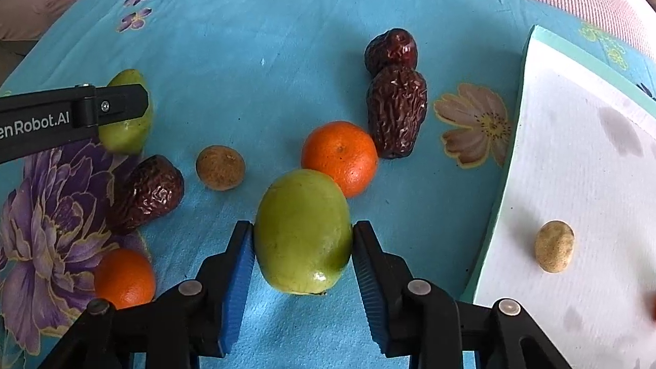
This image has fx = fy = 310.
If the box drawn around the small brown fruit @ [220, 167] is expanded until it covers the tan fruit @ [553, 247] too, which vertical edge of the box stays where it was, the right or left one?
=> left
Suppose the tan fruit @ [553, 247] is dragged straight away from the small brown fruit @ [220, 167]. Which way does it move in the camera's view, left or right?
=> right
Using the usual image convention with the origin at the top-left corner, which has a smaller row index: the small brown fruit @ [220, 167] or the tan fruit @ [553, 247]?
=> the small brown fruit
